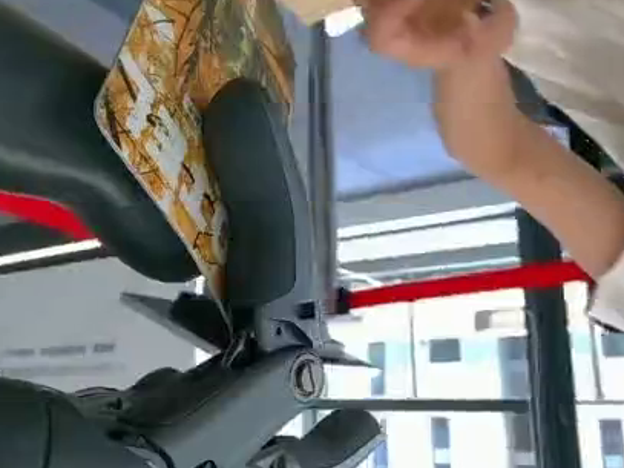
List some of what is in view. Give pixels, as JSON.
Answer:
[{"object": "card", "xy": [195, 83]}]

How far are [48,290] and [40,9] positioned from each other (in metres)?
2.197

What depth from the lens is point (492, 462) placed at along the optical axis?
138.97 inches

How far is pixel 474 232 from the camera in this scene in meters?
3.750

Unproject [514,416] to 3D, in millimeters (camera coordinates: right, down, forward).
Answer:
(1056, 962, 3545)

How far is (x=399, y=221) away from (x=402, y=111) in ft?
3.493

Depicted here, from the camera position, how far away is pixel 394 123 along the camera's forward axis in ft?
9.208

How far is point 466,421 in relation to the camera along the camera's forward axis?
3.650m

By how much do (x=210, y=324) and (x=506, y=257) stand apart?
2.832 m

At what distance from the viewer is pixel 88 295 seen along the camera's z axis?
3546 mm

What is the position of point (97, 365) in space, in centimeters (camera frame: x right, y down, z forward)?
(-113.1, 69.4, 339.2)

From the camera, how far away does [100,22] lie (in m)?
1.960

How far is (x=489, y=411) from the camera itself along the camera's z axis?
11.833 feet

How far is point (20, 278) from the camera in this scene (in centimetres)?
383.4
